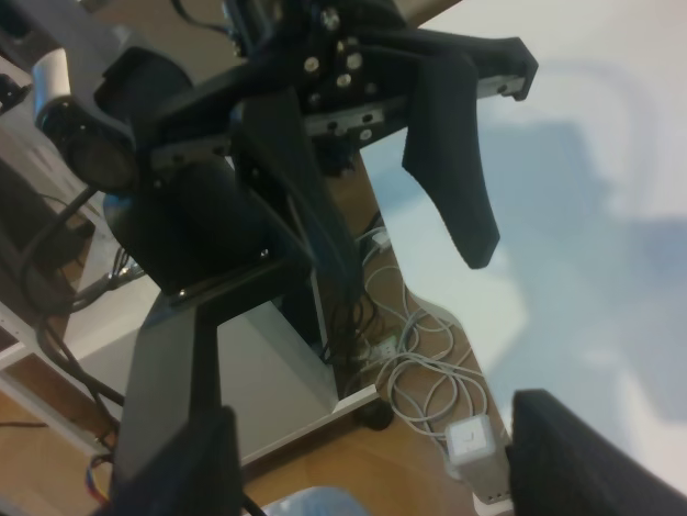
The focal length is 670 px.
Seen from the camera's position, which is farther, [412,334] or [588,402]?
[412,334]

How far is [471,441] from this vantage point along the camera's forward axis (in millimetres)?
759

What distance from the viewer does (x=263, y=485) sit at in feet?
3.897

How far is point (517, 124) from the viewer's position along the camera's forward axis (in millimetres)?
516

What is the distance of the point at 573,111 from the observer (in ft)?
1.630

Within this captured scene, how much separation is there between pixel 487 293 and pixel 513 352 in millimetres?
51

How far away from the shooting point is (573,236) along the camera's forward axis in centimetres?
41.1

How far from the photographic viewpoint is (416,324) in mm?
1199

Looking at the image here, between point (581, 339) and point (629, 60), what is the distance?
26.3 centimetres

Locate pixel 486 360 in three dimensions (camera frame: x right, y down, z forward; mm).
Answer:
(80, 58, 375)

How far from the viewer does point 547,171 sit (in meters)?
0.463

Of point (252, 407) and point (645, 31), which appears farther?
point (252, 407)

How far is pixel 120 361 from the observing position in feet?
3.184

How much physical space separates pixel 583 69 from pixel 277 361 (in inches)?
26.53

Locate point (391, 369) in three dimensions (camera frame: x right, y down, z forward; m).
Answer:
(0.083, 0.194, 1.163)

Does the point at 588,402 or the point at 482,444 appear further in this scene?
the point at 482,444

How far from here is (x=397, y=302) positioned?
126.6 centimetres

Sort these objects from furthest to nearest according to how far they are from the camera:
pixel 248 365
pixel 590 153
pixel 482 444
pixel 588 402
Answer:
pixel 248 365 → pixel 482 444 → pixel 590 153 → pixel 588 402

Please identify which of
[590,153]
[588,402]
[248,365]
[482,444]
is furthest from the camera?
[248,365]

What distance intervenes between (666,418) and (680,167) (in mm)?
175

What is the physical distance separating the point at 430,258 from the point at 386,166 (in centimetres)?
12.8

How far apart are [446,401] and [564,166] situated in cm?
66.6

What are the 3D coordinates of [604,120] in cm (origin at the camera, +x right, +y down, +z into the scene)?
(18.4, -9.7, 47.5)
